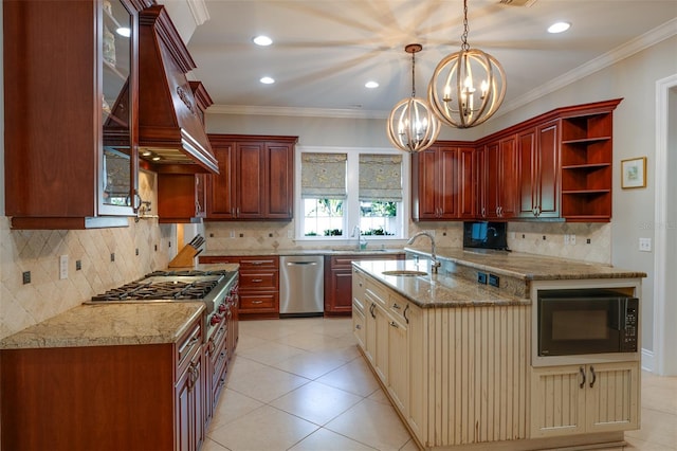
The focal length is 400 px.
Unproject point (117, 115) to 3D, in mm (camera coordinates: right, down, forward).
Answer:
(-1050, -521, 1906)

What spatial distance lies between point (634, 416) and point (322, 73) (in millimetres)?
4098

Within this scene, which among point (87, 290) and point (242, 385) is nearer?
point (87, 290)

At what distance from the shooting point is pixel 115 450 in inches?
66.6

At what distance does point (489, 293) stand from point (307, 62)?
3047 millimetres

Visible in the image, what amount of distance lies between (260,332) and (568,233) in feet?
12.6

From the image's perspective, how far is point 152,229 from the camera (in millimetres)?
3594

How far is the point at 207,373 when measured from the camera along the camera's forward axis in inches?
98.2

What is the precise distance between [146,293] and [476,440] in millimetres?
2165

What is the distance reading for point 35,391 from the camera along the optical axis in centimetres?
165

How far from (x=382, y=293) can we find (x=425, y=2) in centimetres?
226

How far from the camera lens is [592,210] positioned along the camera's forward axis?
14.1 feet

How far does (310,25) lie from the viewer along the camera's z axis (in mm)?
3441

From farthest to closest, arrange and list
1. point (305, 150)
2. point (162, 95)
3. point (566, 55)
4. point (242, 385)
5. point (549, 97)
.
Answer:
point (305, 150)
point (549, 97)
point (566, 55)
point (242, 385)
point (162, 95)

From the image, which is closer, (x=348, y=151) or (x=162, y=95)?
(x=162, y=95)

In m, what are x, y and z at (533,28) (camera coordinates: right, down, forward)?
(1.68, -1.70, 3.46)

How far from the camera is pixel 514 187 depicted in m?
5.20

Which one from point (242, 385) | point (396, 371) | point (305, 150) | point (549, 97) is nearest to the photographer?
point (396, 371)

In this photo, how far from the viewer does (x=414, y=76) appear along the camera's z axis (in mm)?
4375

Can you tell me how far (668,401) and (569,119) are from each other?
2772 millimetres

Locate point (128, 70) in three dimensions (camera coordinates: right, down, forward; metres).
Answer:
(-1.05, -0.78, 2.01)

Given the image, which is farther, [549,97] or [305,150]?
[305,150]

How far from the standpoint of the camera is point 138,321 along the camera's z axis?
1.92m
